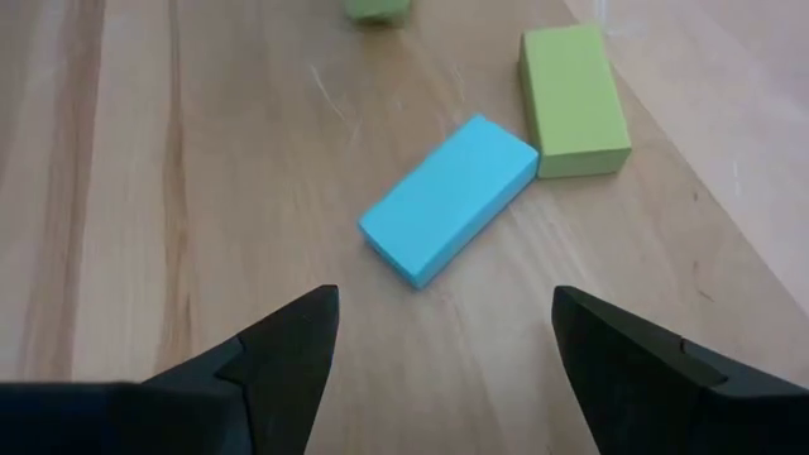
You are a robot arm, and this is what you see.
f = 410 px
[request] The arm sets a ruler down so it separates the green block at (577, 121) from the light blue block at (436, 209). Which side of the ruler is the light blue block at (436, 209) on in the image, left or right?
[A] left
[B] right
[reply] A
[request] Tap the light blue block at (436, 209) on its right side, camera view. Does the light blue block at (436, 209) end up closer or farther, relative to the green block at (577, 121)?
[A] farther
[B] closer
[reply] A
